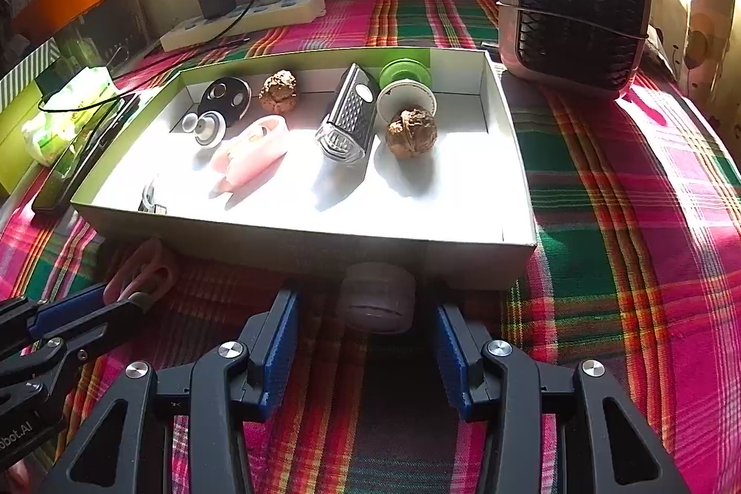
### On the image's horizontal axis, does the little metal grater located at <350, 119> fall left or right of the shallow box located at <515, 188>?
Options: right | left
left

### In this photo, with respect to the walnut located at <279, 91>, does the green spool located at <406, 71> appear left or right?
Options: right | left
right

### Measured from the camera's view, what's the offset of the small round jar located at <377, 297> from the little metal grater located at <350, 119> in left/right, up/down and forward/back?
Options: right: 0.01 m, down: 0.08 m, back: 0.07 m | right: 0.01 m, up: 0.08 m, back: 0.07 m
right: 0.01 m, down: 0.08 m, back: 0.07 m

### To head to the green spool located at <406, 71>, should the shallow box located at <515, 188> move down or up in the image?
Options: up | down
up

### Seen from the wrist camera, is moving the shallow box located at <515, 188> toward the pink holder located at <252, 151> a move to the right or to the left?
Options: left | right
left

